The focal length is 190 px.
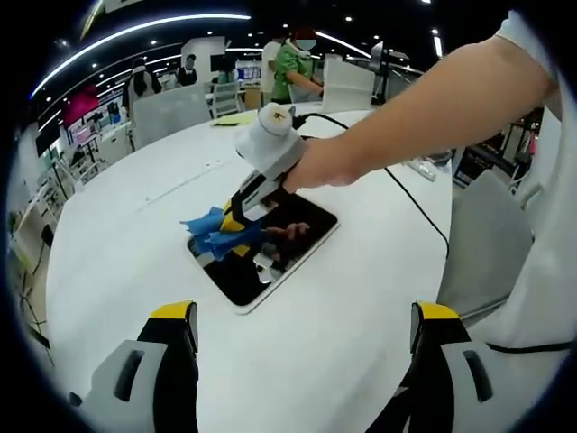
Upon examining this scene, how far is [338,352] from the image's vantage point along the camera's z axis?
0.18m

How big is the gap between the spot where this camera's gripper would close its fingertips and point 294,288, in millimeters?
129

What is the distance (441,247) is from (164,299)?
1.630 feet

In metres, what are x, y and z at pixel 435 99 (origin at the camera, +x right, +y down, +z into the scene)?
(0.132, -0.118, 0.120)

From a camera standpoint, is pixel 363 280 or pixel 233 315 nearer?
pixel 233 315

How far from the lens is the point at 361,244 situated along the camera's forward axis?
0.31 metres

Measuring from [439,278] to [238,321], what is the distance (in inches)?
12.80

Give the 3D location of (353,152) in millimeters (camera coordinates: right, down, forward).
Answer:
(62, -78, 200)

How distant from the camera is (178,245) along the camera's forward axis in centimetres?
28.2

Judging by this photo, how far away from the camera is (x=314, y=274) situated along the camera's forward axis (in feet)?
0.87

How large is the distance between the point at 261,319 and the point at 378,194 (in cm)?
36.2

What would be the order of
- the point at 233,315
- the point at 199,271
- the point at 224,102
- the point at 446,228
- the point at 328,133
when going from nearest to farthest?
the point at 233,315 → the point at 199,271 → the point at 446,228 → the point at 328,133 → the point at 224,102

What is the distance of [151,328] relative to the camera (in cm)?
6.1

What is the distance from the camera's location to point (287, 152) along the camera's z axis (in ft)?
0.68

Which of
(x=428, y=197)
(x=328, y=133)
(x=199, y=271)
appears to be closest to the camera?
(x=199, y=271)

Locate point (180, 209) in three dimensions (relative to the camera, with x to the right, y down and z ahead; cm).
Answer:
(-25.0, -2.5, 34.8)

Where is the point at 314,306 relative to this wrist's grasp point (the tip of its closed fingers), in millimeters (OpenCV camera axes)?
(22, 58, 105)

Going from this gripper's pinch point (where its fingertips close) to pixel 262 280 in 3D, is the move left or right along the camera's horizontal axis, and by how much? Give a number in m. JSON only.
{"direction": "left", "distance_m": 0.047}

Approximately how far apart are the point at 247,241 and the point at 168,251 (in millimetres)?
148

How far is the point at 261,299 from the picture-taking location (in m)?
0.23

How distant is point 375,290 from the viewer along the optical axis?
0.811 feet

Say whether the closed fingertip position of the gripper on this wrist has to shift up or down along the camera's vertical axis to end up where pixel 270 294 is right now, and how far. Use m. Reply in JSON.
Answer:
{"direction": "down", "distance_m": 0.046}

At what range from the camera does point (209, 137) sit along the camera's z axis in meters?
0.67

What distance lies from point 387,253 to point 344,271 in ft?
0.29

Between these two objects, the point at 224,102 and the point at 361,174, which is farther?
the point at 224,102

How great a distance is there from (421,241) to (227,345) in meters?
0.37
